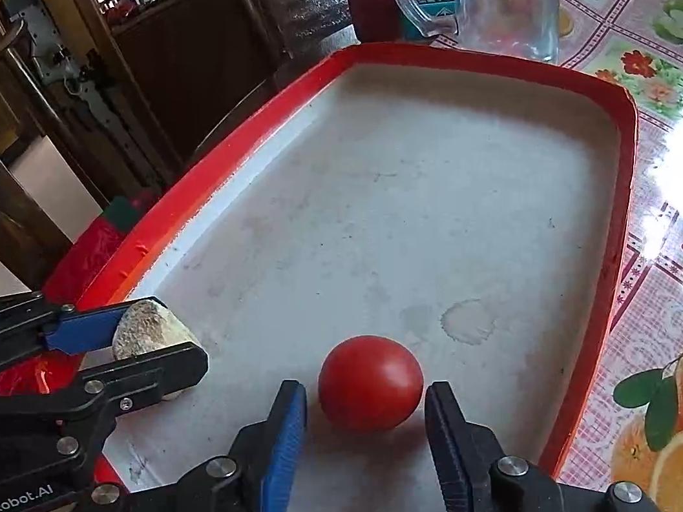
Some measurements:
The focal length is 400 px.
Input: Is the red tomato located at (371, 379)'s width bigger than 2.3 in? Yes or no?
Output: no
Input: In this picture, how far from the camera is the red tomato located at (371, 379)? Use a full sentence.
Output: The estimated depth of the red tomato located at (371, 379) from the camera is 11.0 cm.
